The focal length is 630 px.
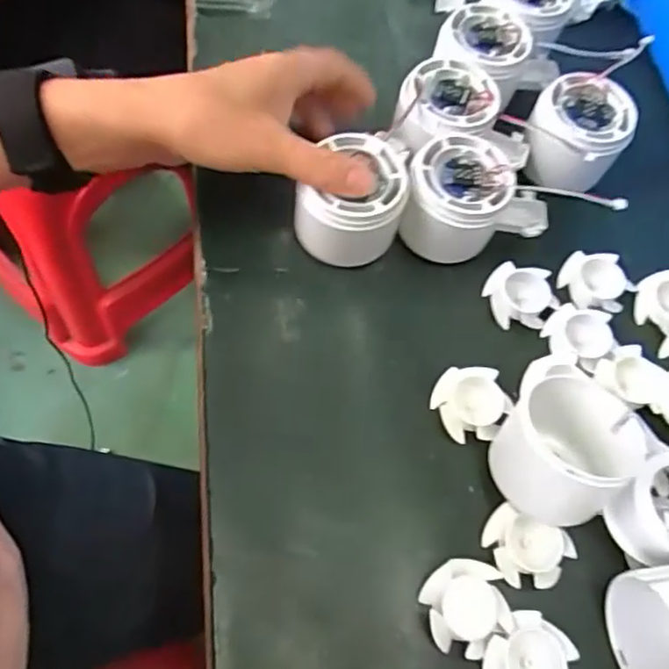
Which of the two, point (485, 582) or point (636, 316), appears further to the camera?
point (636, 316)

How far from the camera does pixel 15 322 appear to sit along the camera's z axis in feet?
3.483

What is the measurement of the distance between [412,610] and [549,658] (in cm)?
6.3

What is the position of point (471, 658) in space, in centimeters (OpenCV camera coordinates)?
(6.0, 14.2, 27.8)

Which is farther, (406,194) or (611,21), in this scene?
(611,21)

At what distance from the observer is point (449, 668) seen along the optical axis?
0.934ft

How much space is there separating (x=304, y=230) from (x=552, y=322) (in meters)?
0.152

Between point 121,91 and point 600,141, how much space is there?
0.268 m

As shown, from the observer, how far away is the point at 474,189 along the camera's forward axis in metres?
0.345

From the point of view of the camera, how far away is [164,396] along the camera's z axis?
1087 millimetres

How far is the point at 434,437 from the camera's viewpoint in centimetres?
33.6

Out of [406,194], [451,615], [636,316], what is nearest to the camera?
[451,615]

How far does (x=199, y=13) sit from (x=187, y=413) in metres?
0.758

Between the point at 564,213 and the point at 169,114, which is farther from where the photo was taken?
the point at 564,213

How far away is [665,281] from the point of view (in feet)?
1.246

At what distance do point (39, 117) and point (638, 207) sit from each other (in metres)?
0.409

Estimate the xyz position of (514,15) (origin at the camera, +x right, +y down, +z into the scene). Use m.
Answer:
(0.115, -0.204, 0.405)

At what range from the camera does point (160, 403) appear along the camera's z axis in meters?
1.089

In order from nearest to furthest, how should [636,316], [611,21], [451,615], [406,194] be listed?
[451,615], [406,194], [636,316], [611,21]

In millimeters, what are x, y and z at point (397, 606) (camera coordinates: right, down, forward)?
(29, 126, 295)

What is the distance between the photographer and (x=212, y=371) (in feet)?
1.146

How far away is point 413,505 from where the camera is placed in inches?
12.71

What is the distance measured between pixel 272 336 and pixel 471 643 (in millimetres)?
177
